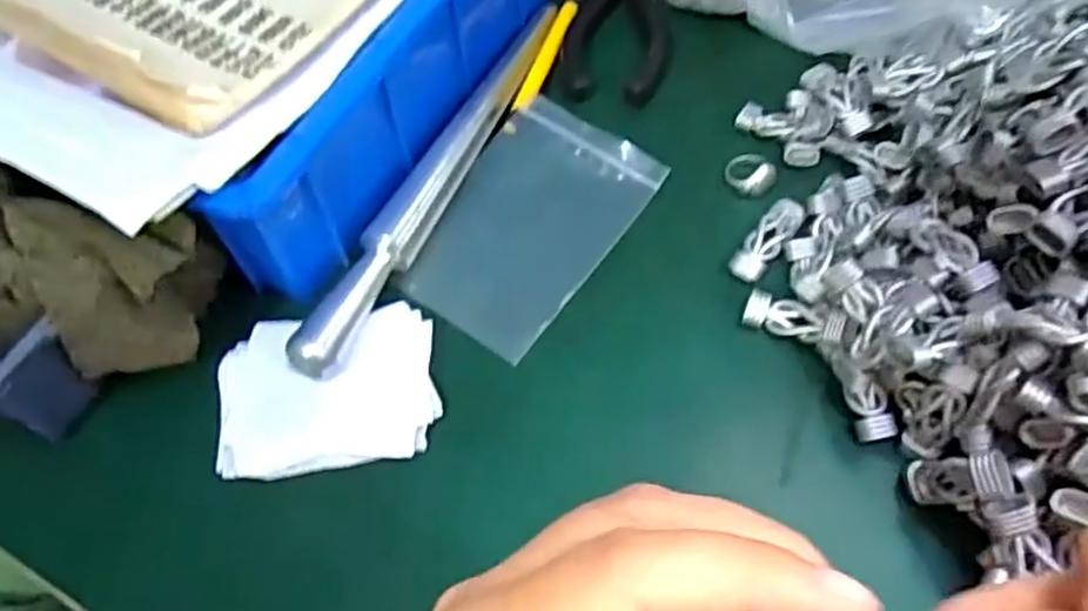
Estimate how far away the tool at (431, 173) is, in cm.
36.9
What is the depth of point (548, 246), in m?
0.360
